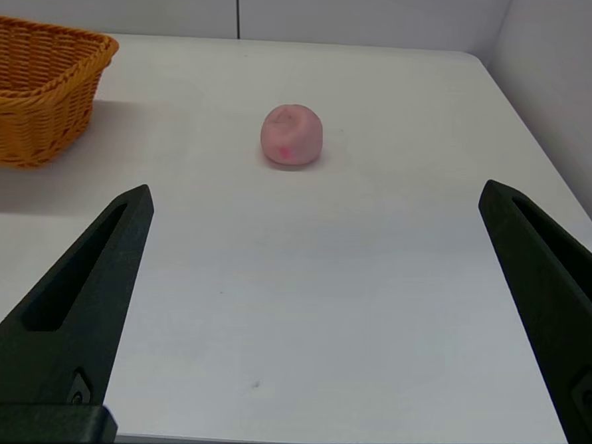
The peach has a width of 0.061 metres.
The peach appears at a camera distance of 0.404 metres.
